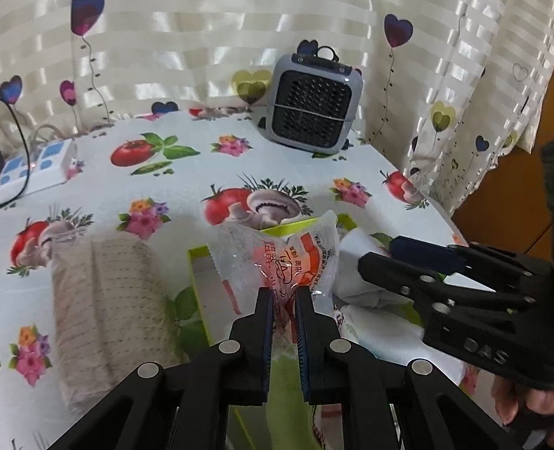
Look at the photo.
From the viewpoint of this photo, point (363, 306) is 0.177 m away.
From the lens, point (302, 435) is about 0.100 m away.
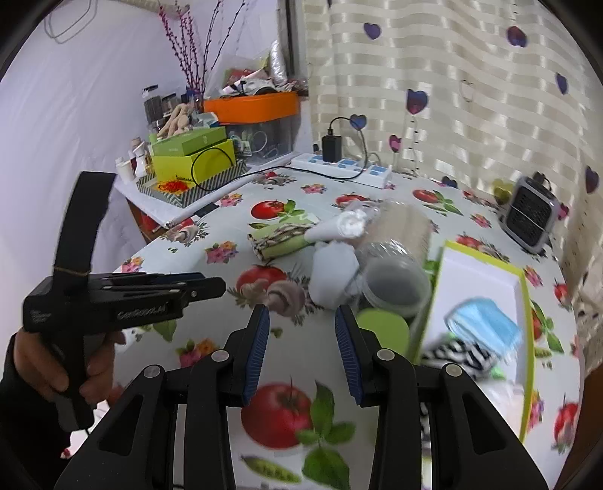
From the viewpoint of this photo, point (452, 329) is 0.208 m away.
From the lens, point (187, 136) is about 0.523 m away.
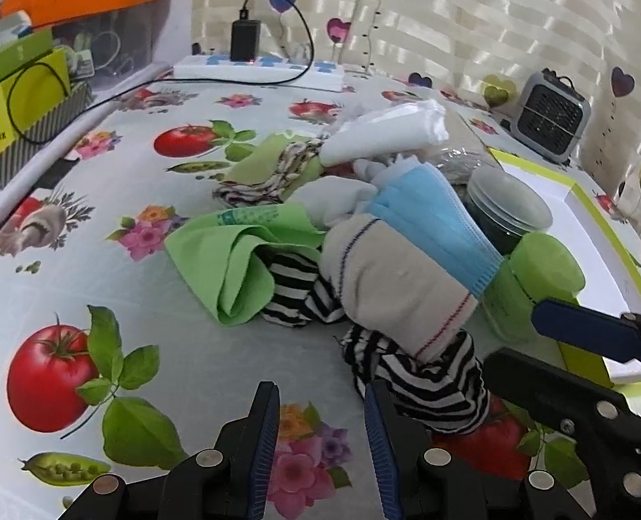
From the viewpoint of this photo, point (176, 179) is 0.273 m away.
From the lens, point (179, 429) is about 0.142 m away.
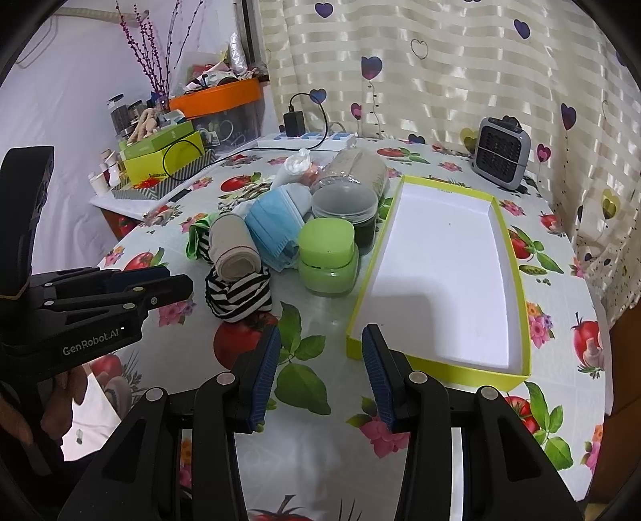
From the viewpoint of this photo, point (355, 355) is 0.185 m away.
From the lens, point (205, 234) is about 0.286 m away.
